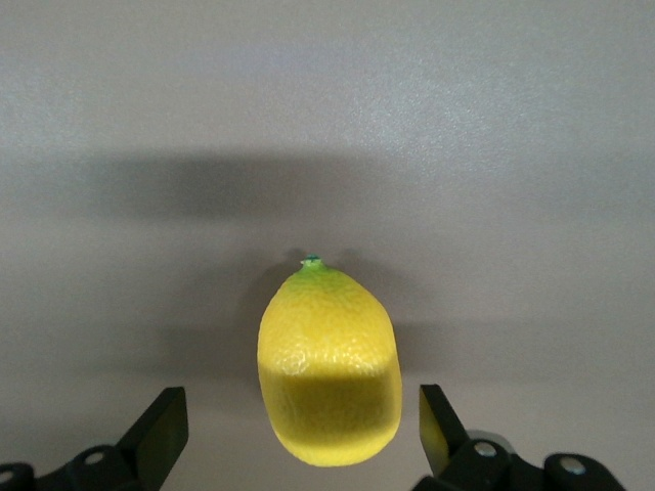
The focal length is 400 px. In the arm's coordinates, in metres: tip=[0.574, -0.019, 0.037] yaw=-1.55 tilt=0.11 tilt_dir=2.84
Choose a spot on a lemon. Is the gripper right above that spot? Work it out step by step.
Lemon: pixel (325, 364)
Where the gripper would land: (303, 391)
Gap right in the picture: about 0.009 m
Gap up in the picture: about 0.020 m
Picture right, in the arm's axes = (cos(yaw), sin(yaw)) = (cos(-1.55), sin(-1.55)) = (0.021, -1.000)
Picture up, in the arm's axes = (-sin(yaw), cos(yaw)) = (1.000, 0.021)
Move = gap right * picture right + gap up * picture up = 0.009 * (0.021, -1.000) + 0.020 * (1.000, 0.021) = (0.020, -0.009) m
Goal = tip + move = (0.574, -0.019) + (0.020, -0.009) = (0.594, -0.028) m
Length of the move = sqrt(0.020^2 + (-0.009)^2) = 0.022 m
Lined up (within 0.02 m)? 0.022 >= 0.02, so no
